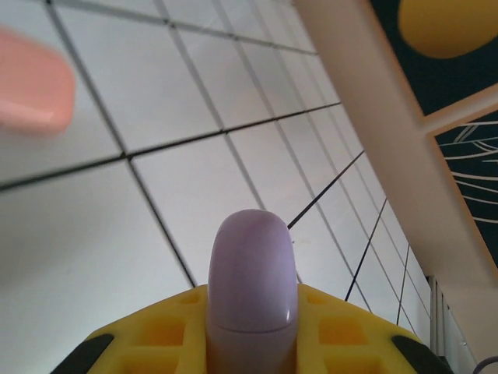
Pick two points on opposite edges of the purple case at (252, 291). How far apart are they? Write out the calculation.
True span ~ 2.0 cm
Opposite edges: (208, 291), (297, 291)
Span in the image = 297 - 208 = 89 px
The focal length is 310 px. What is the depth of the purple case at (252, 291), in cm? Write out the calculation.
Depth = focal length * true span / span in the image = 310 * 2.0 / 89 = 7.0 cm
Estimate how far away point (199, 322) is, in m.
0.067
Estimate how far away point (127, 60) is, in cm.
20.2
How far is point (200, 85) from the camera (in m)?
0.255
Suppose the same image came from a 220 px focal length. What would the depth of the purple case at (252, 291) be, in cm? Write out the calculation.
Depth = focal length * true span / span in the image = 220 * 2.0 / 89 = 4.9 cm
